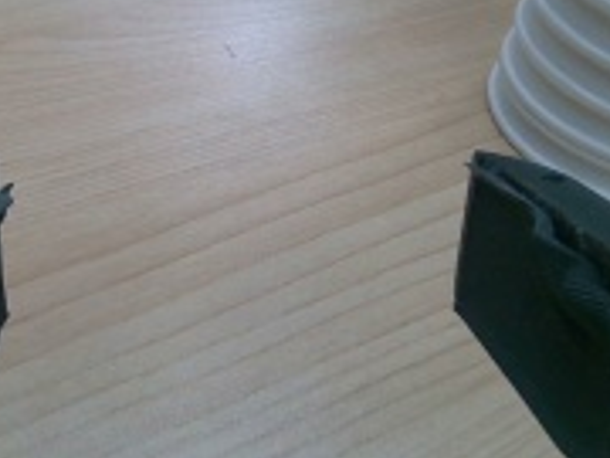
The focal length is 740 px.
distance from camera to the spot at (198, 218) ... 8.2 inches
the spot at (428, 290) depth estimate ... 8.0 inches
true distance the spot at (398, 364) to the spot at (123, 276) ... 2.8 inches
more remote of the spot at (398, 364) and the spot at (347, 144) ... the spot at (347, 144)
